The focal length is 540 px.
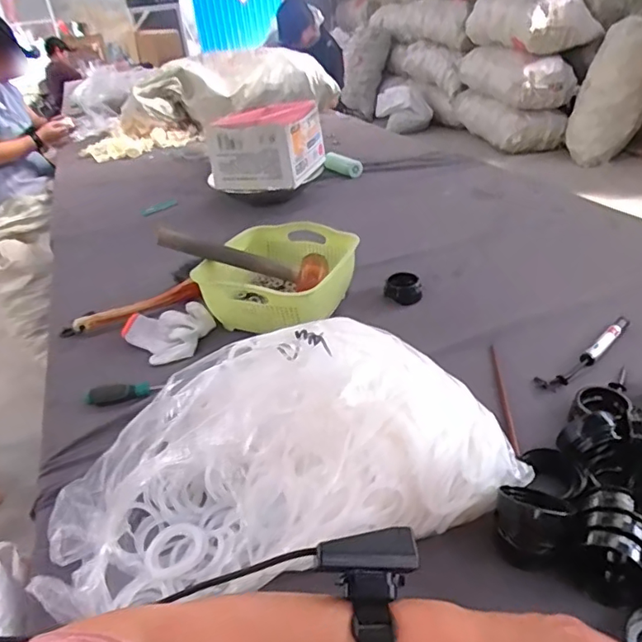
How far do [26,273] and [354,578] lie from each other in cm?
209.7

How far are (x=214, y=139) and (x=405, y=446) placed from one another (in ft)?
3.678

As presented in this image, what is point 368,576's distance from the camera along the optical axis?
354 mm

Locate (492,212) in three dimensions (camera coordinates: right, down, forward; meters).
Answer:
(0.398, -0.252, 1.243)

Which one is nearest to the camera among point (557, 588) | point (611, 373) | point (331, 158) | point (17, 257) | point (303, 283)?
point (557, 588)

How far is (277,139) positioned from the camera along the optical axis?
122.3cm

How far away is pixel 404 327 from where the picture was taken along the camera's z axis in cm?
85.6

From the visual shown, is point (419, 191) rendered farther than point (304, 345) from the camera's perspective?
Yes

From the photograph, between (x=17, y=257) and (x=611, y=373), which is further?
(x=17, y=257)

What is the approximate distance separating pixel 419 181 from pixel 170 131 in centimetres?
151.4

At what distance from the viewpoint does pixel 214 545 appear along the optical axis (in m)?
0.536

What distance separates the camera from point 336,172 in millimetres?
1596

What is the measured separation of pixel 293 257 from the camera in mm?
1034

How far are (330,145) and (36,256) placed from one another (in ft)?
3.944

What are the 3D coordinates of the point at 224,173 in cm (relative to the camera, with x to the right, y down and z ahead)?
(-25.1, -38.1, 138.5)

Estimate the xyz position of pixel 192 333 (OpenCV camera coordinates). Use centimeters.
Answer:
(-21.0, 2.1, 87.5)

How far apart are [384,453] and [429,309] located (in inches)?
19.11

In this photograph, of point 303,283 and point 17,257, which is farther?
point 17,257

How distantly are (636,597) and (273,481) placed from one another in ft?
1.101

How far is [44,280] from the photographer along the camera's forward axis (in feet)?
6.749

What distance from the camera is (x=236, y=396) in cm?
48.5

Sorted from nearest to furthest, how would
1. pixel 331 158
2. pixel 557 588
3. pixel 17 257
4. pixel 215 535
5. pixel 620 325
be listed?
pixel 557 588, pixel 215 535, pixel 620 325, pixel 331 158, pixel 17 257

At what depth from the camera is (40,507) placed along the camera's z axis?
2.054ft
